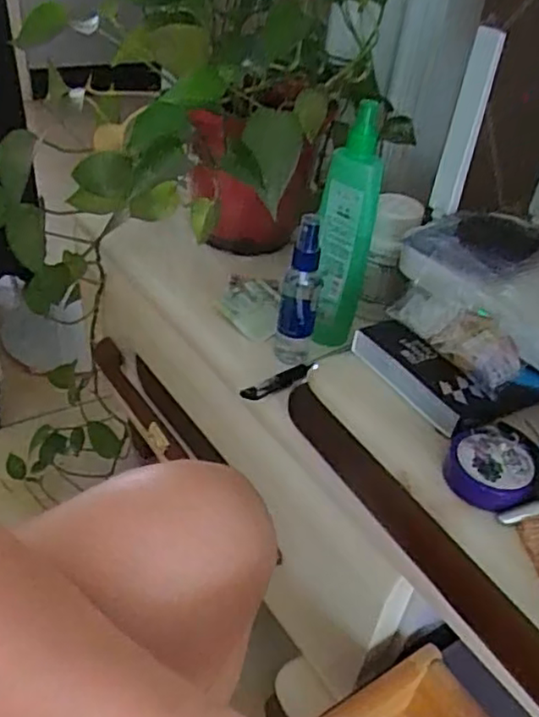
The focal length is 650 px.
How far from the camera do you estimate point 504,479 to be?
0.37 metres

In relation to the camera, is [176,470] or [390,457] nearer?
[176,470]

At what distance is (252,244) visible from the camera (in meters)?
0.70

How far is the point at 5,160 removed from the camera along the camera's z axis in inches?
23.51

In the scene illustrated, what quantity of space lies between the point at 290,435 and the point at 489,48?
1.094ft

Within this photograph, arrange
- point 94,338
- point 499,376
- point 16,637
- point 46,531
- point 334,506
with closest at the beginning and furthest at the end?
point 16,637
point 46,531
point 499,376
point 334,506
point 94,338

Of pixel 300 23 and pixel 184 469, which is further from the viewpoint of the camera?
pixel 300 23

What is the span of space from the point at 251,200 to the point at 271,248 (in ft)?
0.38

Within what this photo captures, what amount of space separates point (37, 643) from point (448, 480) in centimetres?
24.9

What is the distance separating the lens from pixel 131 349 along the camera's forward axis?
75.1 centimetres

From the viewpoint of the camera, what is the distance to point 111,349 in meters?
0.79

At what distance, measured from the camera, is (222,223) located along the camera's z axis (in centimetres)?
65.9

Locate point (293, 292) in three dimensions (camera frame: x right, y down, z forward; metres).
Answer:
(0.020, -0.055, 0.559)

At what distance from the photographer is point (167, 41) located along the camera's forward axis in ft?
2.08

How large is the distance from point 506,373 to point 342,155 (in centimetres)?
22.5

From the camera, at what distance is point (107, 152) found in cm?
59.7

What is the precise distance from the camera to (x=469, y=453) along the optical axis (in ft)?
1.28

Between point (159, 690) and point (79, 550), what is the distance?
8.6cm

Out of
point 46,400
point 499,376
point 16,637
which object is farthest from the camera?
point 46,400

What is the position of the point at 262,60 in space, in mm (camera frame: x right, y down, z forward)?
(-7, -290, 655)

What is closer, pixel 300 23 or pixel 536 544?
pixel 536 544

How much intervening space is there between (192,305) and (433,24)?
483mm

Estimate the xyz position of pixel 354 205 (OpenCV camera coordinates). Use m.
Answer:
(0.068, -0.122, 0.536)
